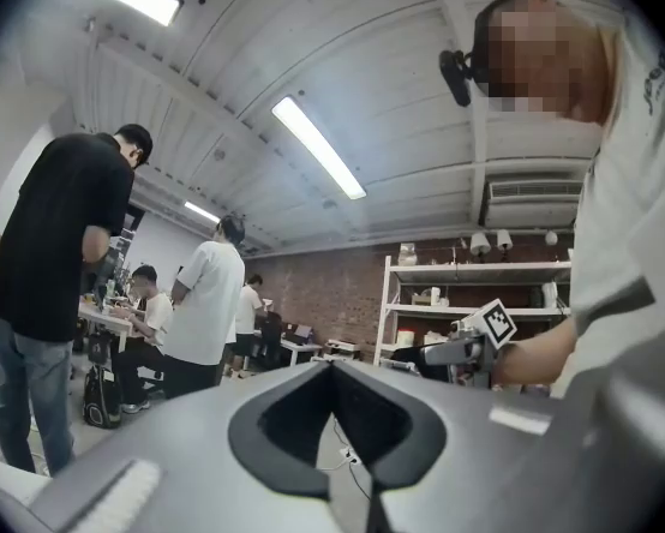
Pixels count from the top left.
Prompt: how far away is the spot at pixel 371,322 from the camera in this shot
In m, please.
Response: 2.562 m

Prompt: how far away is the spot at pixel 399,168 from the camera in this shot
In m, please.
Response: 1.892 m

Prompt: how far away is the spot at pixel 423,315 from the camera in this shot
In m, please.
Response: 2.146 m

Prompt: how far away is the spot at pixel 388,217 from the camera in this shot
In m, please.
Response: 2.809 m

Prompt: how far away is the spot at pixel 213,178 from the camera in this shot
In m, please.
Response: 2.369 m

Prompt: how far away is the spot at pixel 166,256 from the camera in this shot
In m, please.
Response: 3.339 m

